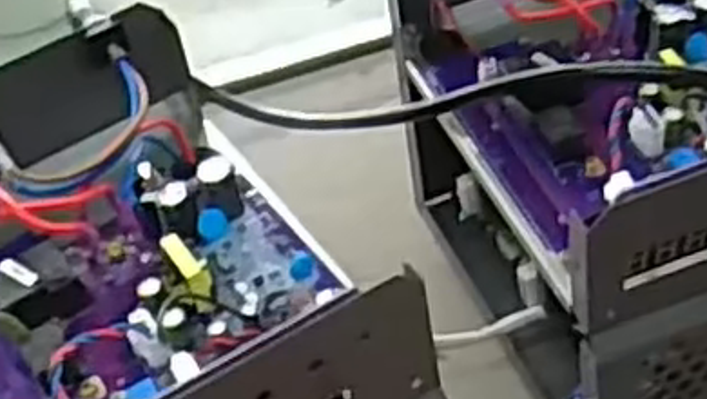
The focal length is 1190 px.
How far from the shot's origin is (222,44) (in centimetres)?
78.8

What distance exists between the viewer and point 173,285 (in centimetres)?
47.1

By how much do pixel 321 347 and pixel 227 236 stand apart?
105 mm

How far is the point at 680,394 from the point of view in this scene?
0.507 meters

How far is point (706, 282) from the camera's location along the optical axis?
1.533ft

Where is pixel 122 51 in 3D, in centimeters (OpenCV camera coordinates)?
(-10.2, -6.5, 52.7)

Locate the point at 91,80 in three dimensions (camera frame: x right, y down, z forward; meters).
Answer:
(-0.115, -0.053, 0.529)

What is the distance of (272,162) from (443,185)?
0.416 ft

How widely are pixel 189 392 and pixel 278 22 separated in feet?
1.460

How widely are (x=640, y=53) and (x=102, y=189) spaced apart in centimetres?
24.6

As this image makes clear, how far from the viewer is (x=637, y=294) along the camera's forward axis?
0.466 metres

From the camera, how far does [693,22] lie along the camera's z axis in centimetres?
53.2

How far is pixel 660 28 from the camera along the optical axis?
530 millimetres

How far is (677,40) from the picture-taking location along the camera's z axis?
528mm

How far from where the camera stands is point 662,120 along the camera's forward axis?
1.633 ft

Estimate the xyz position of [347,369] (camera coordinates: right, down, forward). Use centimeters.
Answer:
(-0.2, 5.9, 42.5)
